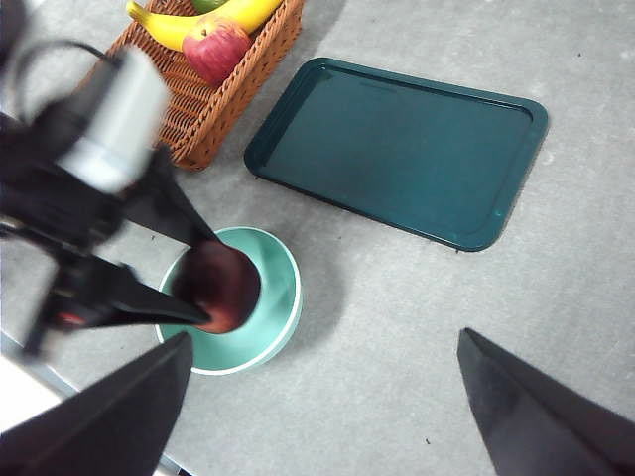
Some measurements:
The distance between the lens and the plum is 30.2 cm.
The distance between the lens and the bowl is 38.4 cm.
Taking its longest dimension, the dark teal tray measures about 27.1 cm.
